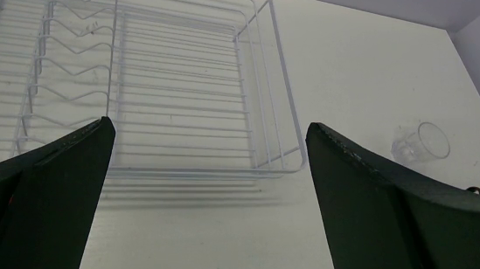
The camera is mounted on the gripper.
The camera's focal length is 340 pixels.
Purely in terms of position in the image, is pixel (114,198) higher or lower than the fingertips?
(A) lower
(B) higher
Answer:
A
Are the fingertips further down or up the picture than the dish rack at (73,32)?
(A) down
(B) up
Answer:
A
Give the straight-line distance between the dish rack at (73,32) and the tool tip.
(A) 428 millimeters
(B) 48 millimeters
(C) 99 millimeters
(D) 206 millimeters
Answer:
A
